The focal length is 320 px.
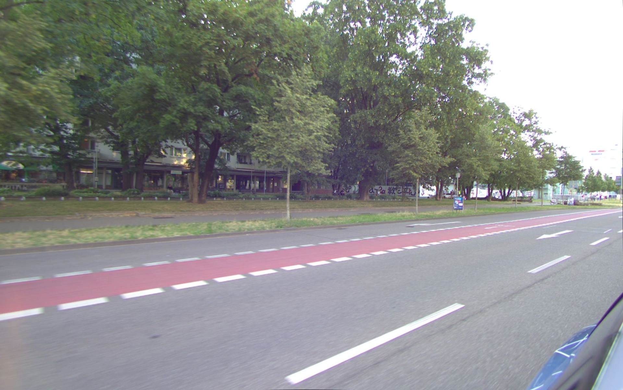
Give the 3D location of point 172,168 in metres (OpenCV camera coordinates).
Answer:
(-20.41, -3.30, 48.69)

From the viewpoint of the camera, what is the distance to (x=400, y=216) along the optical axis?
1844cm

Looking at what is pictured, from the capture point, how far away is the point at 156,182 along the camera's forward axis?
58.5m

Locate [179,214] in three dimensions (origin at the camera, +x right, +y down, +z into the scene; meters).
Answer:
(-6.20, 1.07, 15.63)

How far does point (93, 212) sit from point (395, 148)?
57.8 feet

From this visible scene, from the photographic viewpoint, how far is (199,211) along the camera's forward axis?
53.2 ft

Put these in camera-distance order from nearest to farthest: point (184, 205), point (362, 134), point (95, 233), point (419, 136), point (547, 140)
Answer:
point (95, 233) → point (184, 205) → point (419, 136) → point (362, 134) → point (547, 140)

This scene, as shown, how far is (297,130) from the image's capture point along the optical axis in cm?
1361

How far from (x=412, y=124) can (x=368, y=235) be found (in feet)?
40.5

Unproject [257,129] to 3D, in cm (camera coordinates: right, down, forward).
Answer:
(-209, -252, 1359)

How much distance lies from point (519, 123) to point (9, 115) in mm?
55450

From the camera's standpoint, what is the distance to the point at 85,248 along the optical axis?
8.23 meters

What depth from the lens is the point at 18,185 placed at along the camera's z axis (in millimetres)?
32167

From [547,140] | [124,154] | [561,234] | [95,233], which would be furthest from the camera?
[547,140]

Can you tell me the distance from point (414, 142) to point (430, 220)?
17.4 feet

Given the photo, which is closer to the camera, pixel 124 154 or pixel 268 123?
pixel 268 123

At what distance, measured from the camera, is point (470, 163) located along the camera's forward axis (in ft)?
92.9

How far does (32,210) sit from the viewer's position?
13319 mm

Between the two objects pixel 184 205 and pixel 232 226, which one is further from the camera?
pixel 184 205

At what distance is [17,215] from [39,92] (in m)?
6.68

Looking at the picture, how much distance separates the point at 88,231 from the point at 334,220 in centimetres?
970

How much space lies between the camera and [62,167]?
1299 inches
